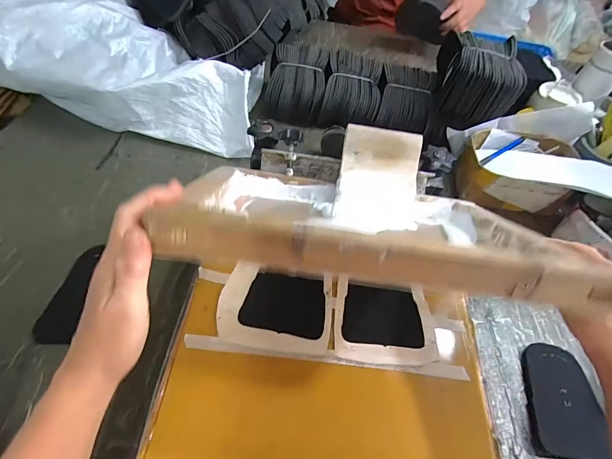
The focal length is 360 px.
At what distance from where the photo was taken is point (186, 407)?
364 mm

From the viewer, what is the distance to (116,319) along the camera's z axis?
23.3 cm

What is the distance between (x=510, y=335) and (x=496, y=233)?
0.689 ft

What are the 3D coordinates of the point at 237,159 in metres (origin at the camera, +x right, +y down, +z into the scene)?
(-0.127, -0.131, 0.669)

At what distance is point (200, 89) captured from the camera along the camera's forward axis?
0.63 meters

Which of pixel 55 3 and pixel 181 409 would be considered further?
pixel 55 3

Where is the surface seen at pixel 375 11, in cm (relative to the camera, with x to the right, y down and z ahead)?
(21.2, -67.0, 110.0)

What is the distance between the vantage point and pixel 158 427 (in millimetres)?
353

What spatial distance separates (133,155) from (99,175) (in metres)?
0.07

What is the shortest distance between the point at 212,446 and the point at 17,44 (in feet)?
2.20

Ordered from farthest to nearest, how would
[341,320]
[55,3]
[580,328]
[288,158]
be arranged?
[55,3], [288,158], [341,320], [580,328]

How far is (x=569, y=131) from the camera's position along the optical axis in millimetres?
660

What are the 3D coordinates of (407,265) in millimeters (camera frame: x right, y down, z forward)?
(72, 26, 256)

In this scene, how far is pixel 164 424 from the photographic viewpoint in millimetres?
354

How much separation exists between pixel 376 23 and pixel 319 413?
1128 mm

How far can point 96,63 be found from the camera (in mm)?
601

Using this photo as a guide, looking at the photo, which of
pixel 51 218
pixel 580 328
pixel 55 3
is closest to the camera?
pixel 580 328

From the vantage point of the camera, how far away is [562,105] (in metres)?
0.63

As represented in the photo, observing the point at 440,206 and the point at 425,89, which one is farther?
the point at 425,89

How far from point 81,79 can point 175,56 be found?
0.21 metres

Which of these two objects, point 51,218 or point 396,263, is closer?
point 396,263

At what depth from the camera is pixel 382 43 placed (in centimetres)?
101.2

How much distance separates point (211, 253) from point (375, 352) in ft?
0.84
